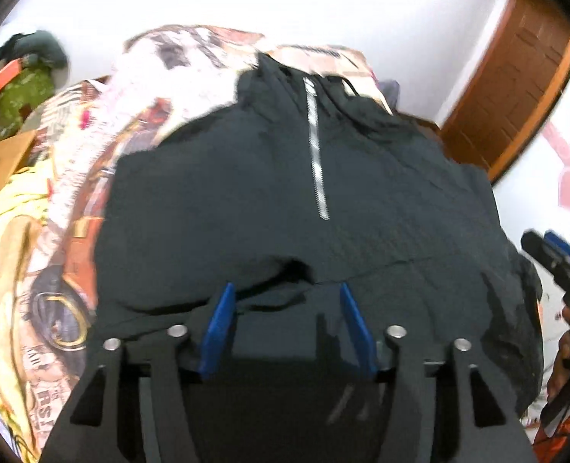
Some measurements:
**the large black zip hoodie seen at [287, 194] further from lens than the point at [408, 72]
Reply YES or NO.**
NO.

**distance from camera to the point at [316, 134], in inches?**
It's roughly 10.4 in from the lens.

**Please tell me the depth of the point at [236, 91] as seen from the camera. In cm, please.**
Estimated at 27.9 cm.

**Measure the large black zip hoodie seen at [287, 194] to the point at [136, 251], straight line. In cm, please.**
I'd say 15.2 cm.

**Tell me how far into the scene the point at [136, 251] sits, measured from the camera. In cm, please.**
Estimated at 18.3 cm.

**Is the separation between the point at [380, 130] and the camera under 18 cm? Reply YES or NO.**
NO.

